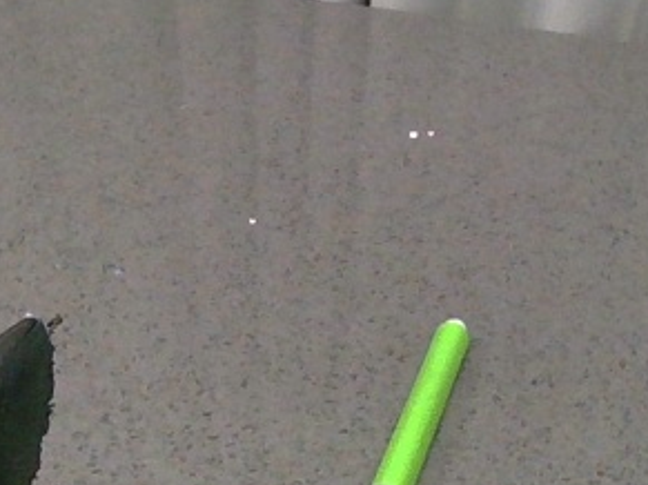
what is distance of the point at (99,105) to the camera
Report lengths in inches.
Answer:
22.4
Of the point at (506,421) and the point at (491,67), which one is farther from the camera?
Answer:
point at (491,67)
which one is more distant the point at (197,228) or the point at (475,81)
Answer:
point at (475,81)
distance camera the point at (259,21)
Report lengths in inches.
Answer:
27.1
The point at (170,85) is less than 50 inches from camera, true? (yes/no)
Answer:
Yes
